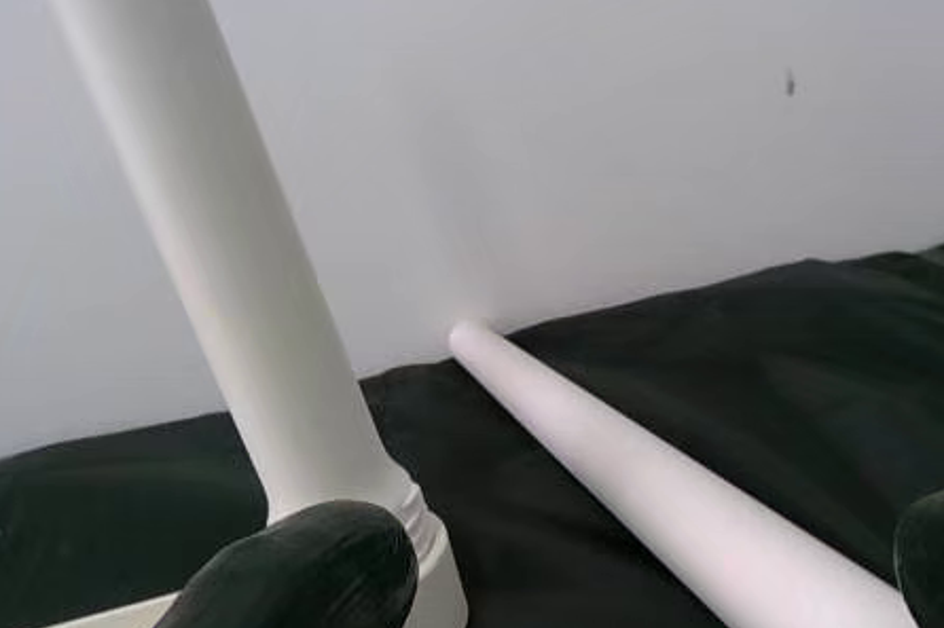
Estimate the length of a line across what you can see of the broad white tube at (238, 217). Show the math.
Physical span: about 3.5 cm
Endpoints: (160, 250), (284, 199)
Span in the image = sqrt((284 - 160)^2 + (250 - 199)^2) = 134 px
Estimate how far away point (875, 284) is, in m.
0.454
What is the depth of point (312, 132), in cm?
41.8
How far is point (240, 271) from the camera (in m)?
0.228
